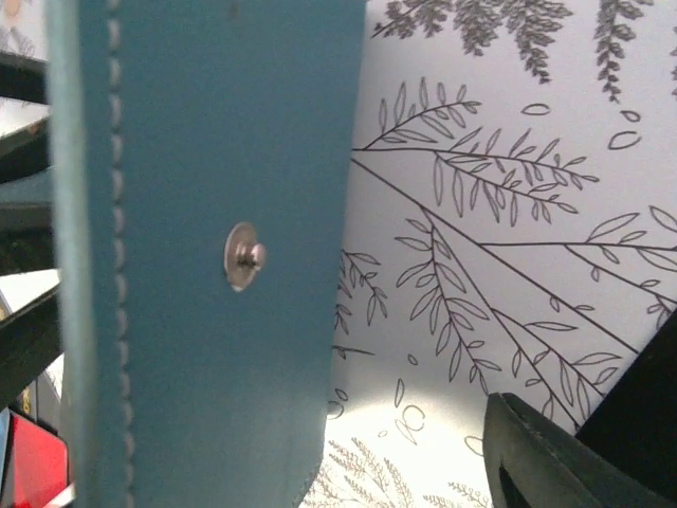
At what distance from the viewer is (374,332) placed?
0.11 meters

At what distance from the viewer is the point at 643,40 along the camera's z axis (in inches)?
3.02

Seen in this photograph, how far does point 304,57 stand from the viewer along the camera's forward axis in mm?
79

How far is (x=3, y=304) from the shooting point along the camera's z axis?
205mm

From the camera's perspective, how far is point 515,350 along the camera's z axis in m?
0.09

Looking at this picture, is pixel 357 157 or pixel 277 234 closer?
pixel 277 234

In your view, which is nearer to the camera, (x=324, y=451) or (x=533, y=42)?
(x=533, y=42)

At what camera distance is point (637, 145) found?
7.8 centimetres

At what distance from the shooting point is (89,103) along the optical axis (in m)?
0.04

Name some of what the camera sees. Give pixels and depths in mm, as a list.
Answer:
- metal snap (243, 255): 71 mm

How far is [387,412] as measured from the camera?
0.11 meters

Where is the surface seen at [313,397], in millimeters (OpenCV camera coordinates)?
(-6, 34, 108)

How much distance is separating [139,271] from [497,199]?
69 mm

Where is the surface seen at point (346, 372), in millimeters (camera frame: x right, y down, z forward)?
(2, 30, 114)

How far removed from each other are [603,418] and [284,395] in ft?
0.20

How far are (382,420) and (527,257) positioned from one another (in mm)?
52

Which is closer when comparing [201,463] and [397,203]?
[201,463]

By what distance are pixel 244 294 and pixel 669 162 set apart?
76mm
